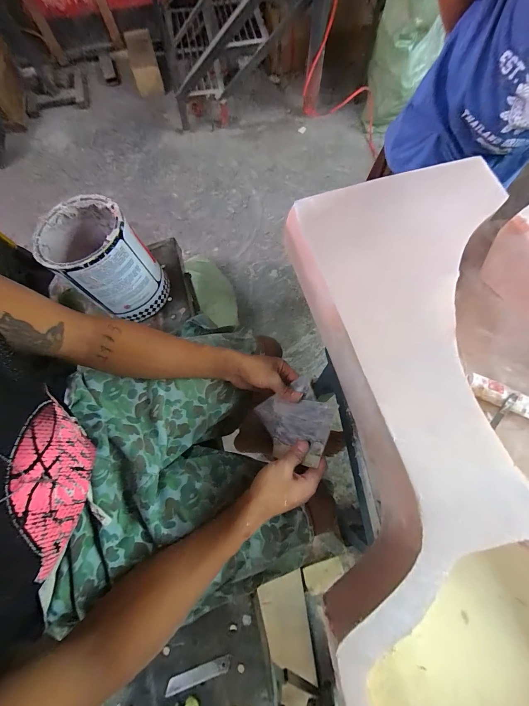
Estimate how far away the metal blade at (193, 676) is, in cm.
43.6
